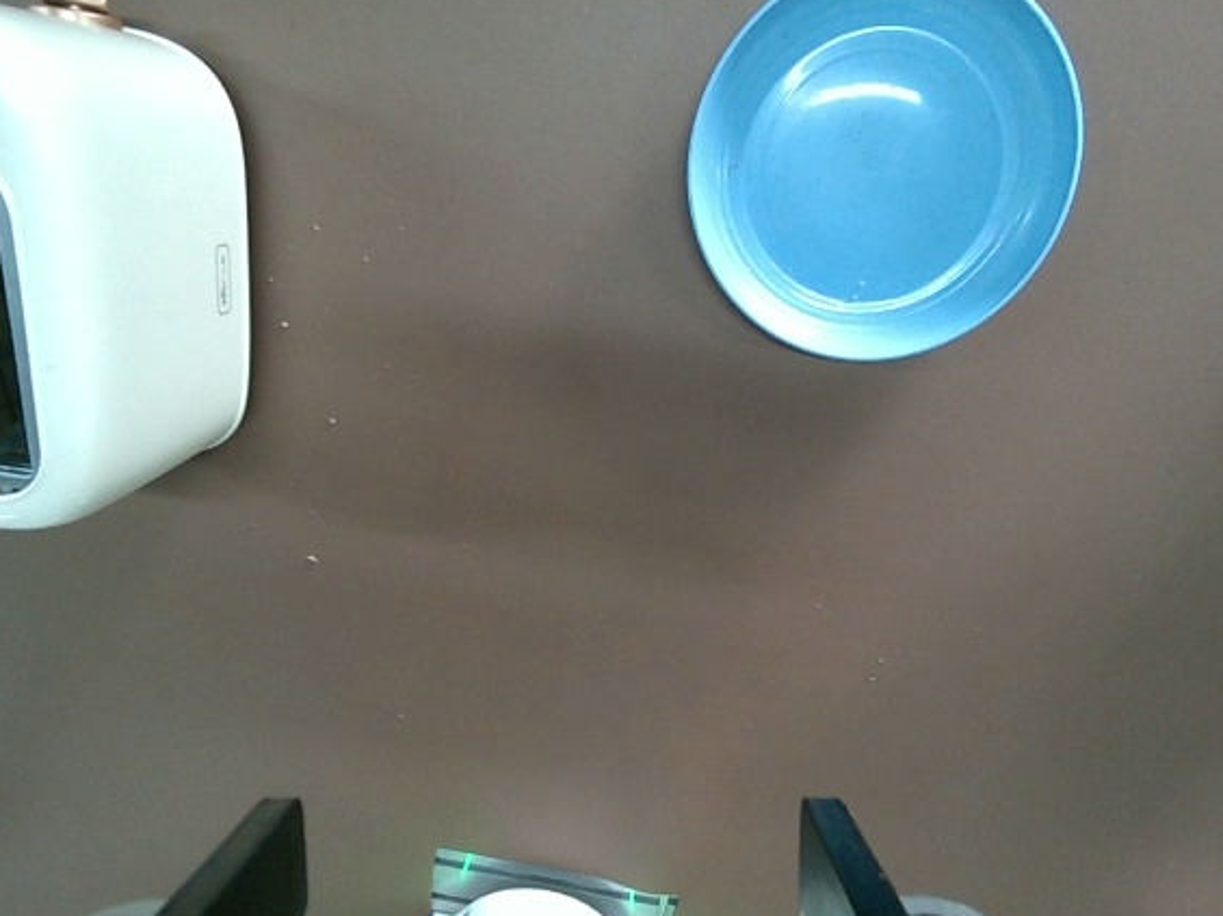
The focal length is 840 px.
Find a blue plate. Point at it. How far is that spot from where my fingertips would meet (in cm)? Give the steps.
Where the fingertips would meet: pixel (556, 815), depth ≈ 16.4 cm
Blue plate: pixel (888, 148), depth ≈ 44.4 cm
Ahead = object depth − fingertip depth = 44.4 − 16.4 = 28.0 cm
Right of the fingertips ≈ 15.9 cm
Down from the fingertips ≈ -24.9 cm
Total distance = √(ahead² + right² + down²) = √(28.0² + 15.9² + (-24.9)²) = 40.7 cm
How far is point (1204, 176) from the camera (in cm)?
44.2
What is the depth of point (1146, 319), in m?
0.47
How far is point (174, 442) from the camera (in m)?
0.45
